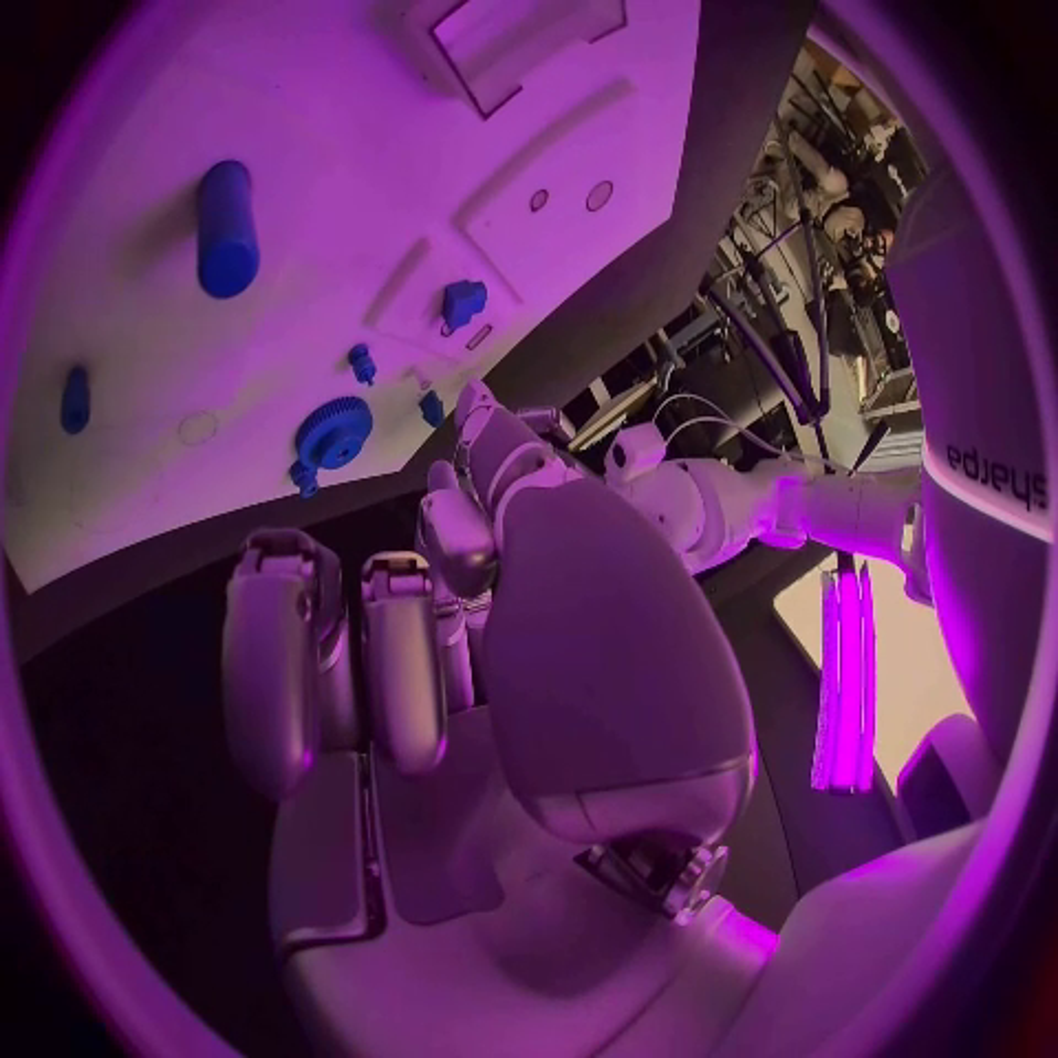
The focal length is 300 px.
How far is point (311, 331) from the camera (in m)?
0.12
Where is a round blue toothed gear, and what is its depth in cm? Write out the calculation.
Location: (336, 430)
Endpoints: (333, 400), (333, 468)
Apparent size = 468 - 400 = 68 px
Physical size: about 4.4 cm
Depth = focal length * physical size / apparent size = 300 * 4.4 / 68 = 19.4 cm
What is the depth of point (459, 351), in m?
0.22
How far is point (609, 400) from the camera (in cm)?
156.8
